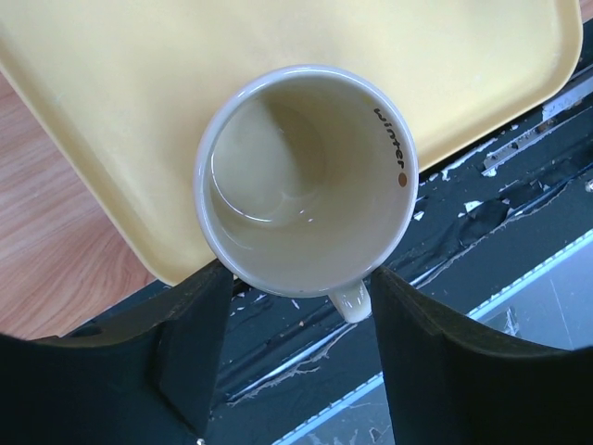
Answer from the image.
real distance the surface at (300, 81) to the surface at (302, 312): 0.164m
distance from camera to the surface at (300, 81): 0.125m
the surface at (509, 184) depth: 0.265m
